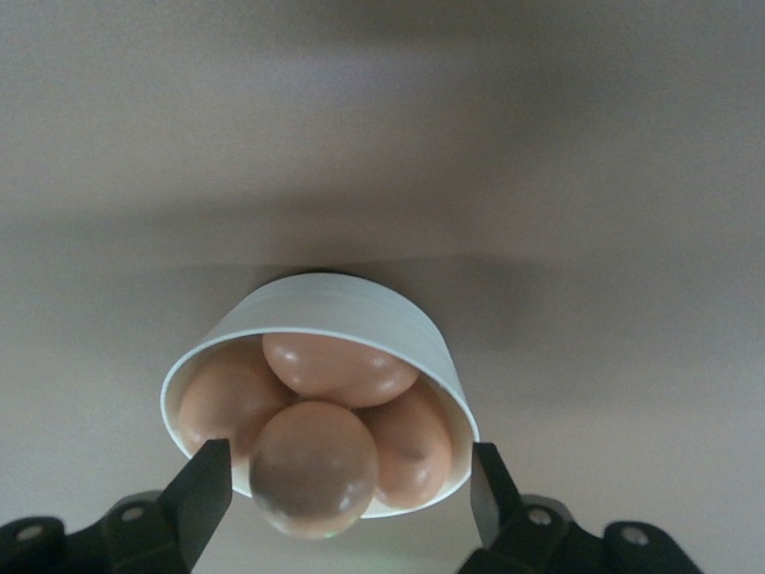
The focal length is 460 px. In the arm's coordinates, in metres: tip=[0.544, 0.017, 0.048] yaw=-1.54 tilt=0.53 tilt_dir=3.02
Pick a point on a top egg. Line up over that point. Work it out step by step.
Top egg: at (314, 469)
Going straight down, the gripper lands at: (355, 457)
Offset right in the image ≈ -0.009 m
Offset up in the image ≈ 0.017 m, ignoring height (the point only appears below the landing spot because of the viewpoint)
Image right, in the arm's axes = (cos(yaw), sin(yaw)) = (cos(-1.54), sin(-1.54)) = (0.031, -1.000)
Image up, in the arm's axes = (-sin(yaw), cos(yaw)) = (1.000, 0.031)
Move = offset right × image right + offset up × image up = -0.009 × (0.031, -1.000) + 0.017 × (1.000, 0.031) = (0.017, 0.010) m
Target = tip + move = (0.544, 0.017) + (0.017, 0.010) = (0.561, 0.027) m
Distance to move = √(0.017² + 0.010²) = 0.01972 m
Lined up to begin with (within 0.02 m)? 0.01972 < 0.02, so yes
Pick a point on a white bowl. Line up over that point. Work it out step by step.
White bowl: at (347, 311)
Going straight down, the gripper lands at: (355, 457)
Offset right in the image ≈ -0.003 m
Offset up in the image ≈ 0.049 m
Image right, in the arm's axes = (cos(yaw), sin(yaw)) = (cos(-1.54), sin(-1.54)) = (0.031, -1.000)
Image up, in the arm's axes = (-sin(yaw), cos(yaw)) = (1.000, 0.031)
Move = offset right × image right + offset up × image up = -0.003 × (0.031, -1.000) + 0.049 × (1.000, 0.031) = (0.049, 0.005) m
Target = tip + move = (0.544, 0.017) + (0.049, 0.005) = (0.593, 0.022) m
Distance to move = √(0.049² + 0.005²) = 0.049 m
Lined up to begin with (within 0.02 m)? 0.049 ≥ 0.02, so no
